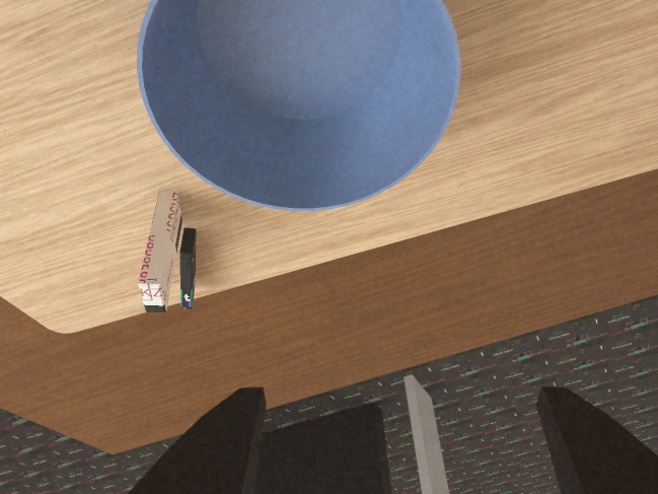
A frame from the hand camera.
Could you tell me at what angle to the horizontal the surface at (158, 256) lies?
90°.
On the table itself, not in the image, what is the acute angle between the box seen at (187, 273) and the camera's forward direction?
14°.
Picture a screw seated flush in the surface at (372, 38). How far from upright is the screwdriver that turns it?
0°.
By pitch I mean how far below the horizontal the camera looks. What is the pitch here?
42°.
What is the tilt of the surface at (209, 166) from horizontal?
87°.
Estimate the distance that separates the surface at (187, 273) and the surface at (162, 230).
4.4 cm.
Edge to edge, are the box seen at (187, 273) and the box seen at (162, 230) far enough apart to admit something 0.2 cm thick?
Yep.
